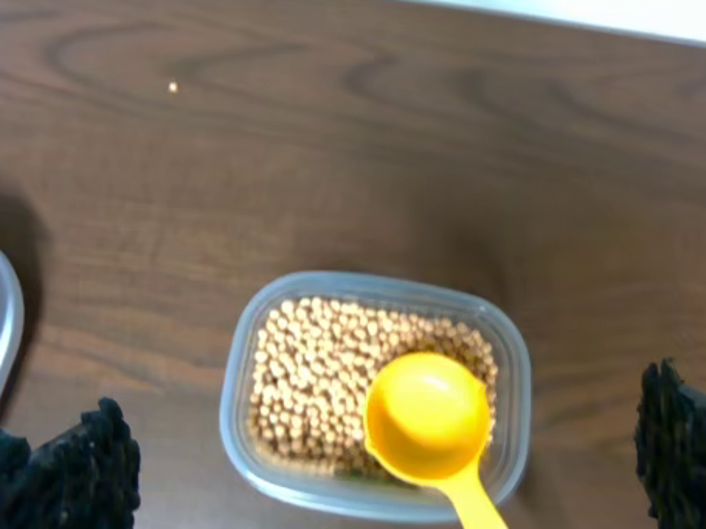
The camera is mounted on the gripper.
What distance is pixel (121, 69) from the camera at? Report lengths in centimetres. ~40.2cm.
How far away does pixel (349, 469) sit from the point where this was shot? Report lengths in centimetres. ~28.1cm.
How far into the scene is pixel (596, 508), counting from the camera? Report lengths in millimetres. ~315mm.
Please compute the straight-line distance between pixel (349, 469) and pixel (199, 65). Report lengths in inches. ~12.7in.
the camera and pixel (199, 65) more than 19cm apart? Yes.
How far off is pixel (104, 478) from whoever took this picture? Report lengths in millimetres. ~89mm.
